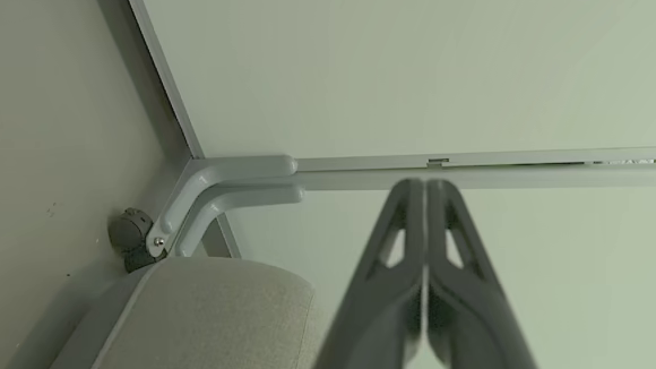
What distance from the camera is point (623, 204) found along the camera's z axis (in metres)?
0.911

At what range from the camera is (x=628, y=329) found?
1.120 metres

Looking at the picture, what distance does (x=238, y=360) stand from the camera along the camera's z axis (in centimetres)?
63.1

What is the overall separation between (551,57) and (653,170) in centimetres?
28.6

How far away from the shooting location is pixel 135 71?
93.2cm

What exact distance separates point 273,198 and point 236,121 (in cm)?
16.2

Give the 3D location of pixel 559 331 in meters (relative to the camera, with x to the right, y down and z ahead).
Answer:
(0.504, 0.321, 1.154)

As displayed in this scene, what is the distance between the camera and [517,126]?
2.769 feet

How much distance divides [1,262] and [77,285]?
0.134 meters

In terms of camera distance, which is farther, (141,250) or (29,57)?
(141,250)

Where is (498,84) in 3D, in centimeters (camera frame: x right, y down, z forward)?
(25.6, -15.0, 80.0)

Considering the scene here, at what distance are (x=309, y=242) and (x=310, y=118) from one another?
0.962ft

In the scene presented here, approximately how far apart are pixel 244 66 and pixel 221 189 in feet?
0.844

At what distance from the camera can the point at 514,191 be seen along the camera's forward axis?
0.936m

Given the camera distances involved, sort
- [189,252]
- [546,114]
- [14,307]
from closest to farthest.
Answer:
[14,307]
[546,114]
[189,252]

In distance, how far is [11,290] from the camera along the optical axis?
2.277 feet

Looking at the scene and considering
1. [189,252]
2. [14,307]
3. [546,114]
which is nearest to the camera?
[14,307]

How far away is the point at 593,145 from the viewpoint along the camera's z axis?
84.3 cm

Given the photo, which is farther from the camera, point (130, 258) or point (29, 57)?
point (130, 258)

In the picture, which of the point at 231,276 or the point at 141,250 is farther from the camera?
the point at 141,250

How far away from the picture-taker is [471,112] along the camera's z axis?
0.842m

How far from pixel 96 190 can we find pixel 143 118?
0.164 m

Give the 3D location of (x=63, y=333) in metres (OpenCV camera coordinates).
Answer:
(-0.342, 0.195, 0.781)
